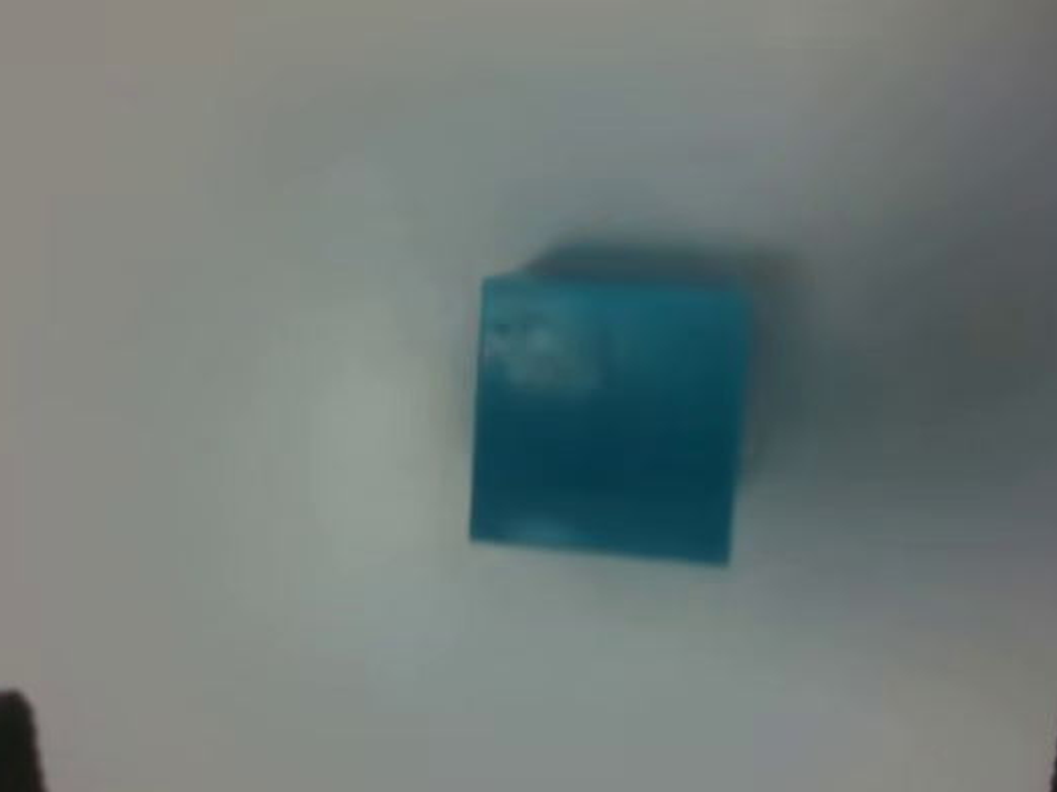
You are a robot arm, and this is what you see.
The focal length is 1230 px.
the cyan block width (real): 41 millimetres
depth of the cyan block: 189 millimetres
